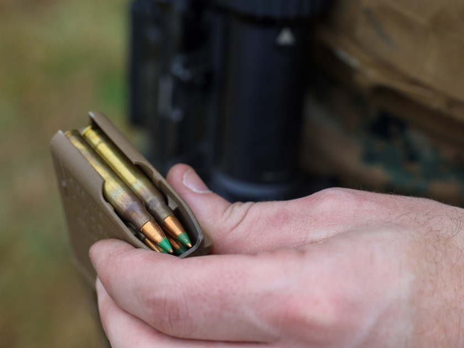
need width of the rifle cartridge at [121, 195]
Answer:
8 mm
